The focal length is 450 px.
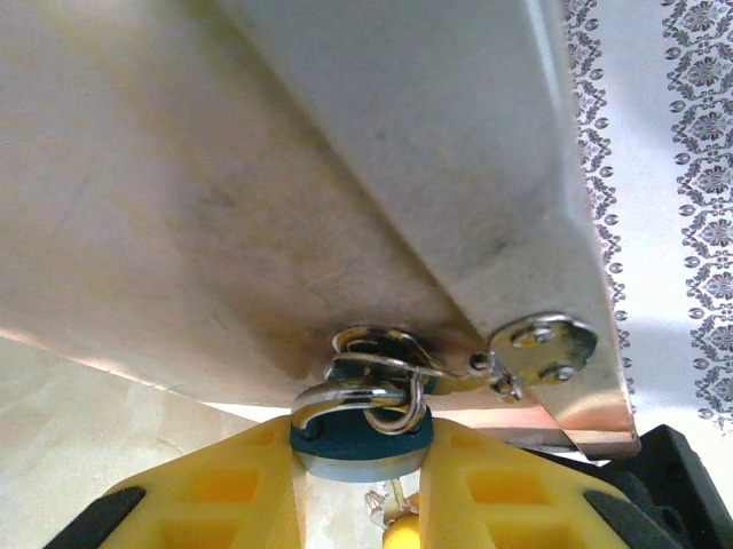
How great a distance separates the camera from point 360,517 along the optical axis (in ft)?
0.679

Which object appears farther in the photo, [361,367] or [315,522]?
[315,522]

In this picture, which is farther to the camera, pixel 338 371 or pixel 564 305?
pixel 338 371

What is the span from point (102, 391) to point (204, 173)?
93 mm

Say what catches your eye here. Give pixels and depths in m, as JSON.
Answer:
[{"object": "padlock", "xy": [362, 442], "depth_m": 0.077}]

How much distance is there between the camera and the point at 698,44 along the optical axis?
1.620ft

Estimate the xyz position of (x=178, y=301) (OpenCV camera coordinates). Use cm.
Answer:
(-2.8, 0.4, 7.0)

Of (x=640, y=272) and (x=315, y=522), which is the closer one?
(x=315, y=522)

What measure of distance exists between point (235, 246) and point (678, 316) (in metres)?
0.613

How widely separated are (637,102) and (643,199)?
115 millimetres

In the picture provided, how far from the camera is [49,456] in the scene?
4.02 inches

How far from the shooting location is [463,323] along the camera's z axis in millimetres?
63

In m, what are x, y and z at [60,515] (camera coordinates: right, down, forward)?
(-0.069, 0.055, 0.103)

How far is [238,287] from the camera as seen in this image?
64mm

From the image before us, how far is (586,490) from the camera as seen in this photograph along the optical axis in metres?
0.064

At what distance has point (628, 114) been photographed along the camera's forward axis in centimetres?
53.3

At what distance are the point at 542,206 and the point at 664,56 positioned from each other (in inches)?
24.59

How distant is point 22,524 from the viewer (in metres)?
0.097
